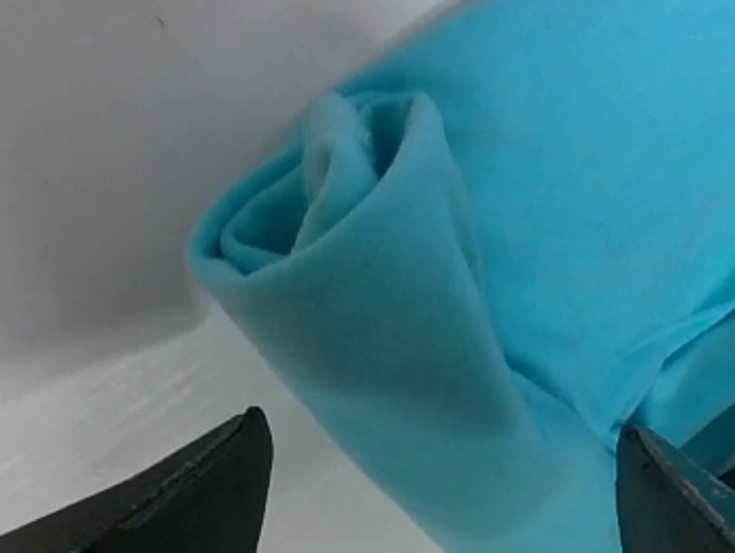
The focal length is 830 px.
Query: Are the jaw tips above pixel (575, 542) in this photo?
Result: Yes.
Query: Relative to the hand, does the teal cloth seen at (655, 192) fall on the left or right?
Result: Right.
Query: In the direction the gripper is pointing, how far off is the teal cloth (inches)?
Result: 3.6 in.
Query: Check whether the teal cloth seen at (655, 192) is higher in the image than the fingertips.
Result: Yes.
